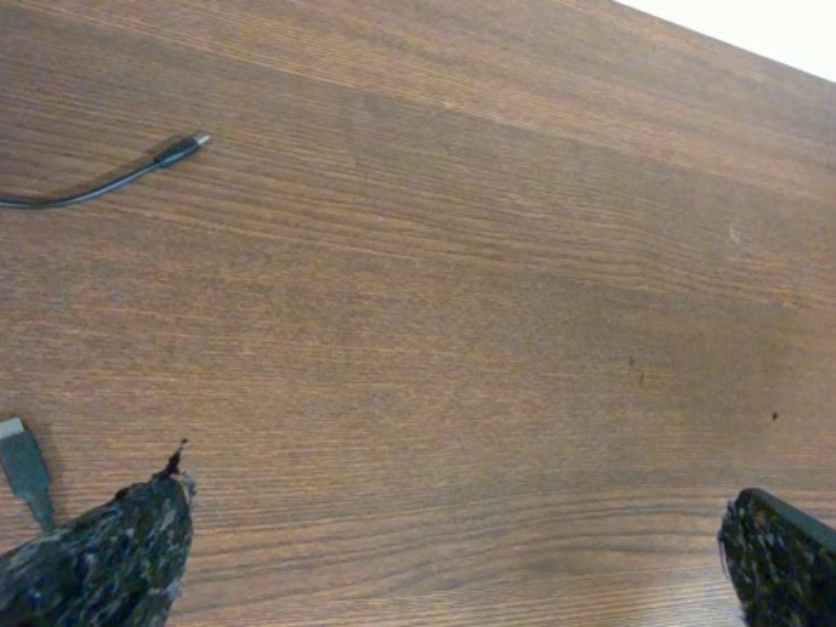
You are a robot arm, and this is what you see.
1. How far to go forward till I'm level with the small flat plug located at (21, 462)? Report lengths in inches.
Approximately 4.0 inches
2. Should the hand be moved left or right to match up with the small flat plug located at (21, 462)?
Left
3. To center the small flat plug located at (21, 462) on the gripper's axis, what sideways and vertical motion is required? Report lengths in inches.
Left: 6.9 inches / down: 3.0 inches
